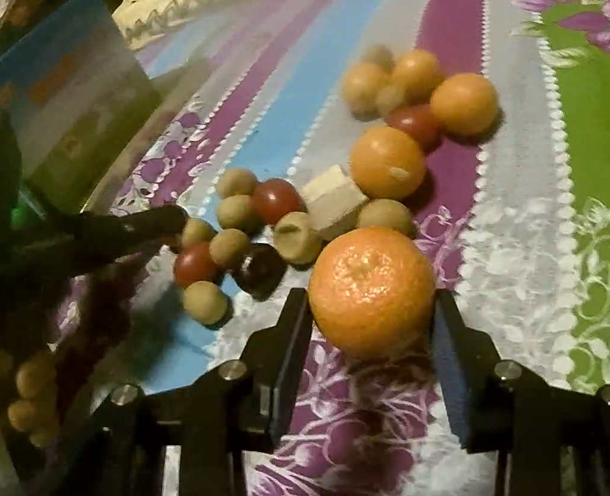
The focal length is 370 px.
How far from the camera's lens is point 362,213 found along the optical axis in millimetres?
171

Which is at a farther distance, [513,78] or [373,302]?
[513,78]

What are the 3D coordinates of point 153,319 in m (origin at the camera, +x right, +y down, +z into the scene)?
(-0.099, 0.047, 0.221)

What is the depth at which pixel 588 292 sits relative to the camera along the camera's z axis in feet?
0.367

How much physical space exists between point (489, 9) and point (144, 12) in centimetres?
88.7

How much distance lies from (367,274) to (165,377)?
0.146 m

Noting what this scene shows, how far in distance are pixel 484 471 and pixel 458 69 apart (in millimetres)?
243

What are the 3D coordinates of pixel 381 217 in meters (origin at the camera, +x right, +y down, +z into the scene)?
(0.035, -0.014, 0.165)

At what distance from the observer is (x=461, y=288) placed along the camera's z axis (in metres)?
0.144

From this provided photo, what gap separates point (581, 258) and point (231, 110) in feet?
1.020

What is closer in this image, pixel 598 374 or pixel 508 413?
pixel 508 413

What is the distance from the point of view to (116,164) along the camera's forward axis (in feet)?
1.006

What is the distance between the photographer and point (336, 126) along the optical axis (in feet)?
0.802

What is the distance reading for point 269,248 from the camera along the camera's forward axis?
0.624 ft

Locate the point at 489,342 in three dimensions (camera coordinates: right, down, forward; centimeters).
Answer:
(4.8, 2.6, 8.6)

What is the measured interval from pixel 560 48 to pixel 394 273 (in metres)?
0.220

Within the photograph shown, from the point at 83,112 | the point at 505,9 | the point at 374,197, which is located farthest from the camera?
the point at 83,112

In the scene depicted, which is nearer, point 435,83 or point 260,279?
point 260,279

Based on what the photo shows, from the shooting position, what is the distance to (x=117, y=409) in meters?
0.072

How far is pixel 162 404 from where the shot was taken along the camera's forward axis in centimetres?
8.0

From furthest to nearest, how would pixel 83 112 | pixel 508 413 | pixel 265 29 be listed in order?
pixel 265 29 > pixel 83 112 > pixel 508 413

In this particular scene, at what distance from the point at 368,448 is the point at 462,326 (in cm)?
6.8

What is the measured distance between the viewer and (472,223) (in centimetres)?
15.8
